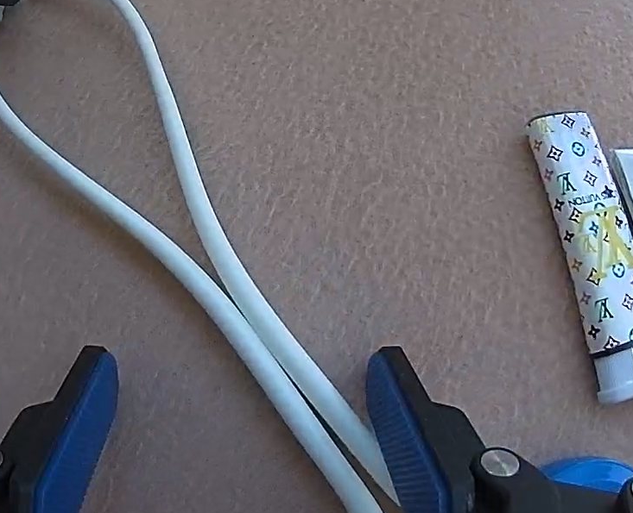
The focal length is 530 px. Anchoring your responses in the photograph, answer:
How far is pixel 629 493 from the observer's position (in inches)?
2.81

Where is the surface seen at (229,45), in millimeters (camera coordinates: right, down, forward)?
(-26, -65, 153)

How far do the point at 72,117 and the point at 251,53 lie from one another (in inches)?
2.30

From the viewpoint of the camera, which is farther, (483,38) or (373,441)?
(483,38)

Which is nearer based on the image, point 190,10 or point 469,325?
point 469,325

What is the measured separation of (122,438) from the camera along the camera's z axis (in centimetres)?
12.1

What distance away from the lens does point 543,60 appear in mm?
157

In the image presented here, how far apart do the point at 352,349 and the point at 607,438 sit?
0.077 meters

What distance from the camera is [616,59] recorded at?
16.0cm

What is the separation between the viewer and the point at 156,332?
5.06 inches

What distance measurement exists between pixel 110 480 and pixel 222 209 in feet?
0.250

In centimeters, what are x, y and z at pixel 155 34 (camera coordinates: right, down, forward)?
(-5.0, -7.1, 15.3)

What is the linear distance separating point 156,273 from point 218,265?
0.017 metres

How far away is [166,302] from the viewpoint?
0.429ft

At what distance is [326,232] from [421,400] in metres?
0.054

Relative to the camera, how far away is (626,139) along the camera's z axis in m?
0.151

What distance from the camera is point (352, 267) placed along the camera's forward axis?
0.135 meters

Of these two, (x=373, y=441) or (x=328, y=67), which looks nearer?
(x=373, y=441)

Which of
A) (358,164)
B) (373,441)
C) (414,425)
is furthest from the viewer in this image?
(358,164)

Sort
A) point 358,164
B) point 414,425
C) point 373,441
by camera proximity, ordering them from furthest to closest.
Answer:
1. point 358,164
2. point 373,441
3. point 414,425

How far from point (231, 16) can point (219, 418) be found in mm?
121

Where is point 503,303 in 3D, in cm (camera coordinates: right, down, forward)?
(4.9, 1.3, 13.4)

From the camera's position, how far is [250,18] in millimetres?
156
